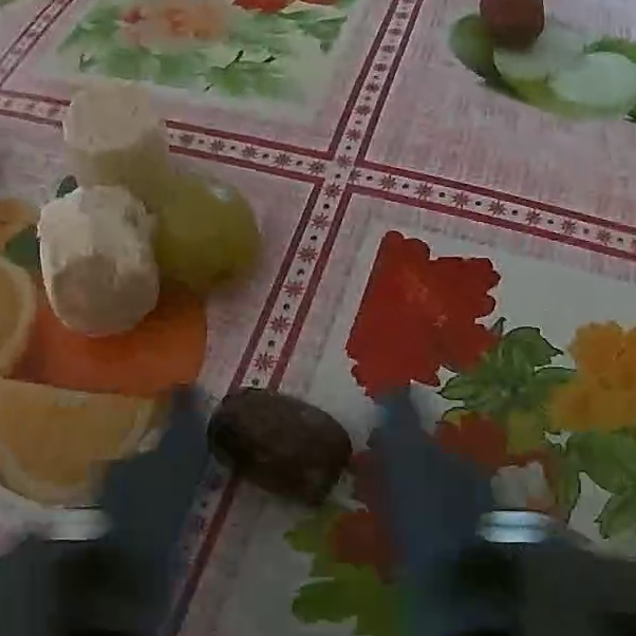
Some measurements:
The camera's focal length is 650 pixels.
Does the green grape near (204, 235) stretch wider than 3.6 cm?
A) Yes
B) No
B
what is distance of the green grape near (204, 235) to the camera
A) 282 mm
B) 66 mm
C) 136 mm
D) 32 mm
C
